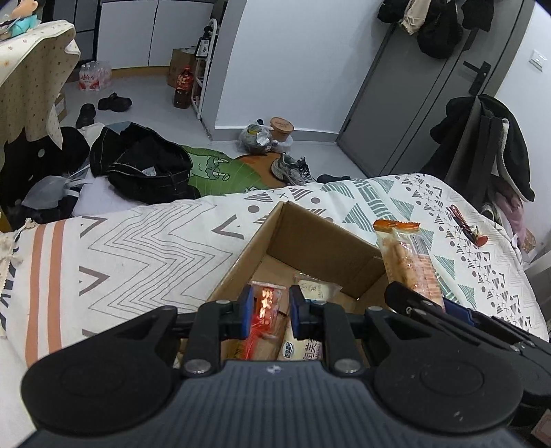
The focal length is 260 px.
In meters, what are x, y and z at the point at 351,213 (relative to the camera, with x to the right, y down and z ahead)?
(0.148, -0.029, 0.464)

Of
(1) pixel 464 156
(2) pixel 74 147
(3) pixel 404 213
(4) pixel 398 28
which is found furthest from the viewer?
(4) pixel 398 28

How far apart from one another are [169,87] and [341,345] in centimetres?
213.7

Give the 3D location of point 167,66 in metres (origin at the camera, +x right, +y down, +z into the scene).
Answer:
(-0.948, -1.464, 1.825)

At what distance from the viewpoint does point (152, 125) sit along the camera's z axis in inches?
50.56

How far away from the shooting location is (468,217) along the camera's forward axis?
24.43 inches

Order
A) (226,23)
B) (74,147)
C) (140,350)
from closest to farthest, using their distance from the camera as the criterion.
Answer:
(140,350)
(74,147)
(226,23)

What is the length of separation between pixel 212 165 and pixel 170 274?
97.5cm

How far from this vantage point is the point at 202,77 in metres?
1.293

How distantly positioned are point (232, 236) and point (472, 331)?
1.001 feet

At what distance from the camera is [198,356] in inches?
2.49

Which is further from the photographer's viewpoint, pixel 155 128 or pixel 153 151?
pixel 155 128

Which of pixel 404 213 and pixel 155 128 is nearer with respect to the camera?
pixel 404 213

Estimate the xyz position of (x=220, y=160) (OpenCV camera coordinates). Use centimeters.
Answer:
(-26.1, -34.0, 122.1)

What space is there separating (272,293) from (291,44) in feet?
4.181

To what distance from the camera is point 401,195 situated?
56.9cm

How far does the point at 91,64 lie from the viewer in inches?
51.14

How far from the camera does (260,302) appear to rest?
0.276 m

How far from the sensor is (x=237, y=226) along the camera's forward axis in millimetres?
364

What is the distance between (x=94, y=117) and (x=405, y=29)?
1.861 meters

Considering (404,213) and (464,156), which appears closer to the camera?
(404,213)

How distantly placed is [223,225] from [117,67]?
2283mm

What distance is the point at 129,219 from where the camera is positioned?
30.8 cm
